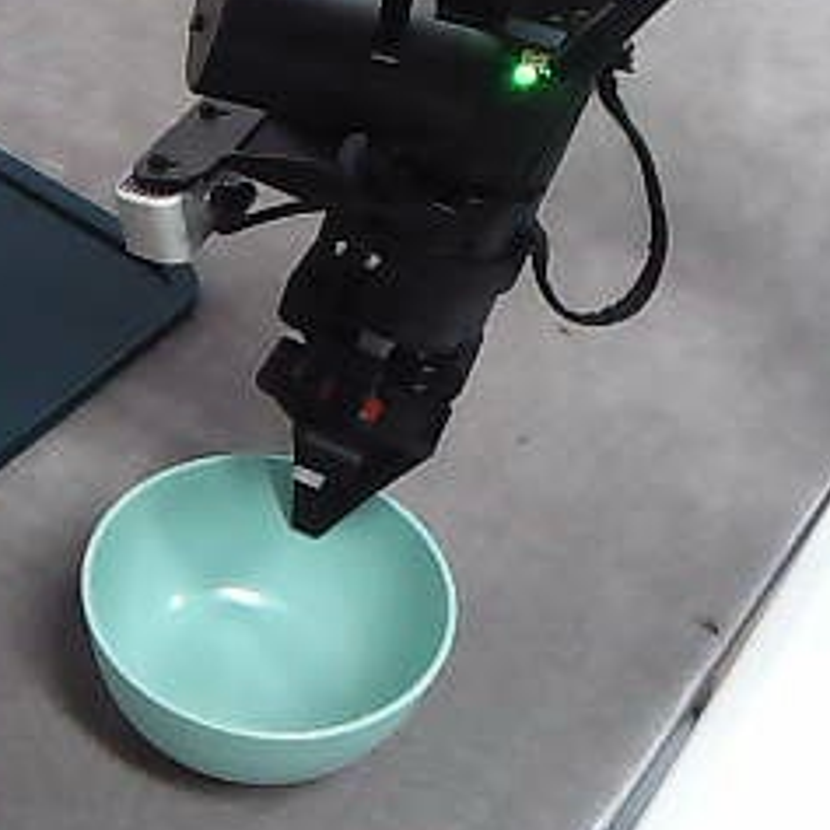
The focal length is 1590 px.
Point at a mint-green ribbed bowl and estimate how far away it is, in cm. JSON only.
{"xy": [267, 649], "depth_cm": 54.6}
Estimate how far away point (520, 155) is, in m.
0.440
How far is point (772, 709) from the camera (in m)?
0.564
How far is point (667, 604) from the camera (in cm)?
59.3
